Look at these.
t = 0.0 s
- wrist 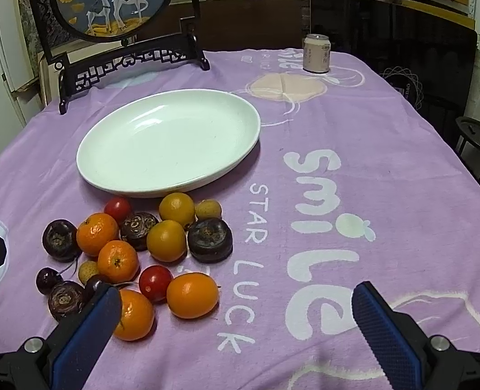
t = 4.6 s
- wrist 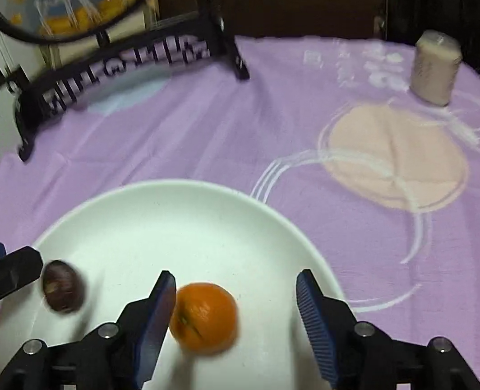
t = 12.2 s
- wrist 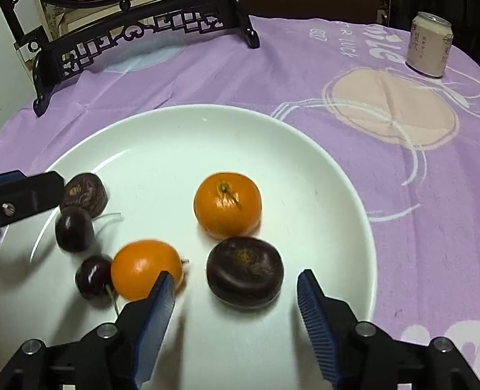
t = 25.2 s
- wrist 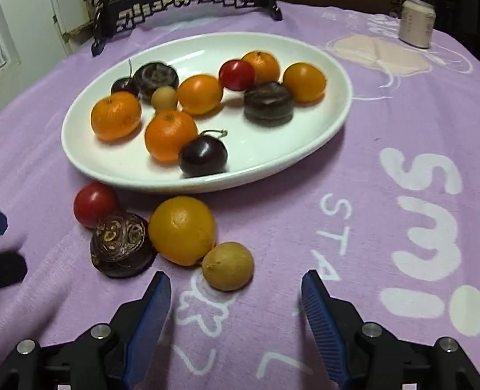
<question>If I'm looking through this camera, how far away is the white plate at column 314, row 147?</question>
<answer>Looks like 15 centimeters.</answer>
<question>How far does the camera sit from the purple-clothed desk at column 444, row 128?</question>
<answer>21 centimeters.</answer>
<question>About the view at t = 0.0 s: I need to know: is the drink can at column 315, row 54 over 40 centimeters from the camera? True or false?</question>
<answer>true</answer>
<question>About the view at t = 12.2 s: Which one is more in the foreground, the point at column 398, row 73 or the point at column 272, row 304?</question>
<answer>It's the point at column 272, row 304.</answer>
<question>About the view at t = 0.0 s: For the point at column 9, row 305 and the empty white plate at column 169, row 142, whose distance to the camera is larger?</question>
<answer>The empty white plate at column 169, row 142 is further away.</answer>
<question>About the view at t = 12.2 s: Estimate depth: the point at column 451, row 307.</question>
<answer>13 centimeters from the camera.</answer>
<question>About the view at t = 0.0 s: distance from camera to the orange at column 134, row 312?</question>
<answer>About 18 centimeters.</answer>
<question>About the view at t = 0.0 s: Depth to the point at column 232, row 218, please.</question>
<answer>Approximately 28 centimeters.</answer>
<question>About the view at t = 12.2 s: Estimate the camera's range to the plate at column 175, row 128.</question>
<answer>I'd estimate 22 centimeters.</answer>
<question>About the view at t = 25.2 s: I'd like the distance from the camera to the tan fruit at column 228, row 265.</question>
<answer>13 centimeters, roughly.</answer>
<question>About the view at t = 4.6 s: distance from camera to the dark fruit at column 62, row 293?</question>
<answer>Looks like 16 centimeters.</answer>
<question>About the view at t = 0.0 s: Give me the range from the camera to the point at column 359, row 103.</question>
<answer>I'd estimate 46 centimeters.</answer>
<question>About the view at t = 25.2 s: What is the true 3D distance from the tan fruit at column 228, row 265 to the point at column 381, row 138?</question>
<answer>My estimate is 17 centimeters.</answer>
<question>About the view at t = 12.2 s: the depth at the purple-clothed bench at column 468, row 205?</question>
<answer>About 17 centimeters from the camera.</answer>
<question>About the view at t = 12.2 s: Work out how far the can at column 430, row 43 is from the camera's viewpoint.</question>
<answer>It's 27 centimeters away.</answer>
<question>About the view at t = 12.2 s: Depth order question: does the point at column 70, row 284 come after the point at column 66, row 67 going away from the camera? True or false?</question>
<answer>false</answer>
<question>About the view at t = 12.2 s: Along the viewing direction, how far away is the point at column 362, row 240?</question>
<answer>13 centimeters, roughly.</answer>
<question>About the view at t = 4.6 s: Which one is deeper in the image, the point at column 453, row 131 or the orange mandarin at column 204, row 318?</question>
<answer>The point at column 453, row 131 is farther.</answer>
